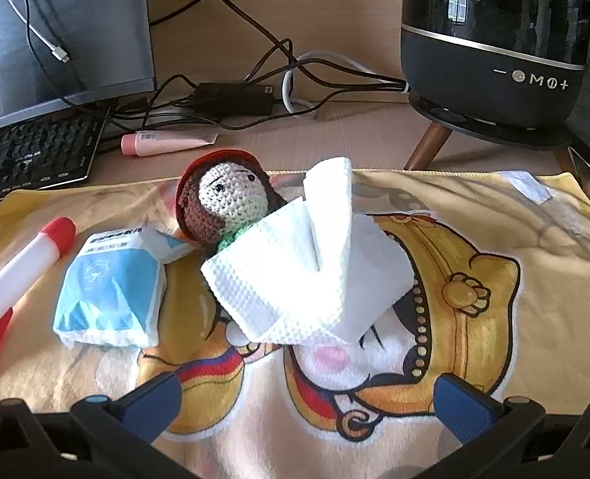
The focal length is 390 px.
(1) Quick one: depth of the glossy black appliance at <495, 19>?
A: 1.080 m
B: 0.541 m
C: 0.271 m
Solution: C
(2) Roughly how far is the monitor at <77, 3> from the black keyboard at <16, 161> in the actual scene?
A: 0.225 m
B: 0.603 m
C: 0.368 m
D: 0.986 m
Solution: A
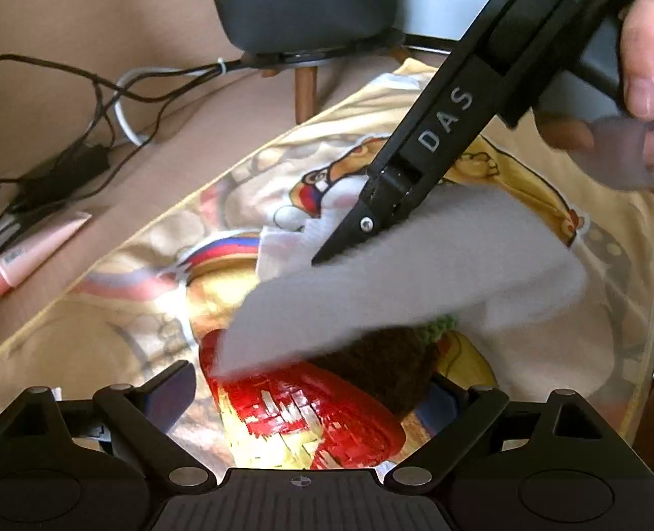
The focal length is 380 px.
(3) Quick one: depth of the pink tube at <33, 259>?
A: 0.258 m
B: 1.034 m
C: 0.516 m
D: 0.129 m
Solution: A
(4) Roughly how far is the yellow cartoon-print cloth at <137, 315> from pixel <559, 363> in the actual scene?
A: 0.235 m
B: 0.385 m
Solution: A
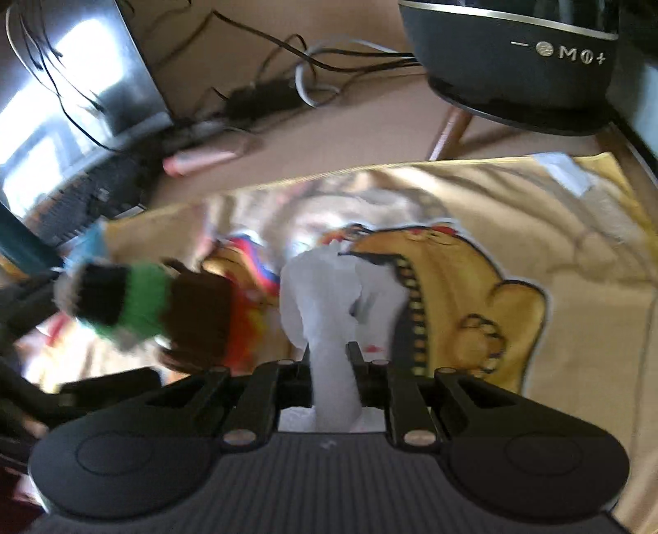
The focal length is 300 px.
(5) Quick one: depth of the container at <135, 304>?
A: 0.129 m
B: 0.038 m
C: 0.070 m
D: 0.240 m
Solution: A
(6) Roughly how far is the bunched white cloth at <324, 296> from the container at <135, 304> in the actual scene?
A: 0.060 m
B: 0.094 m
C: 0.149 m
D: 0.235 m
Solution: B
